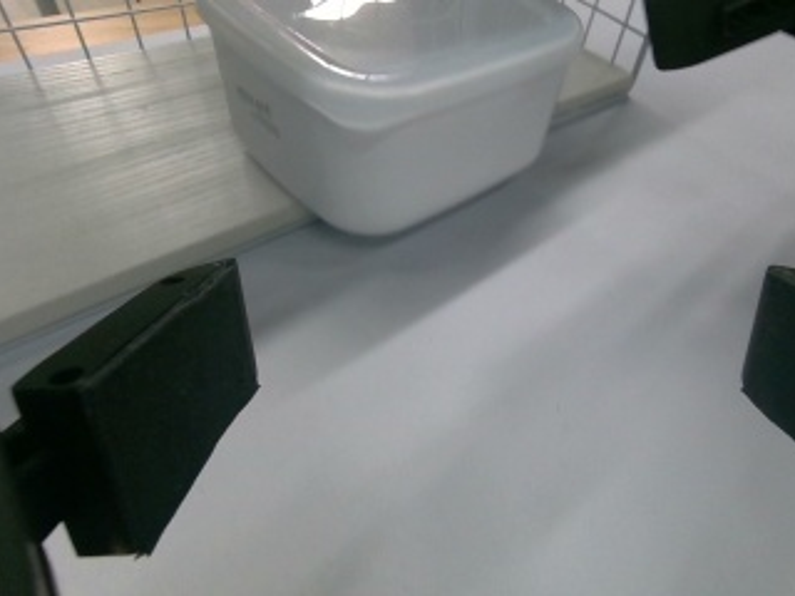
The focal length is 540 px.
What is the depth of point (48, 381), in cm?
5.9
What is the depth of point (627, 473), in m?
0.175
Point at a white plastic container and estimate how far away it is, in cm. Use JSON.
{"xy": [393, 93], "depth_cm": 16.3}
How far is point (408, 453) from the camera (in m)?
0.170
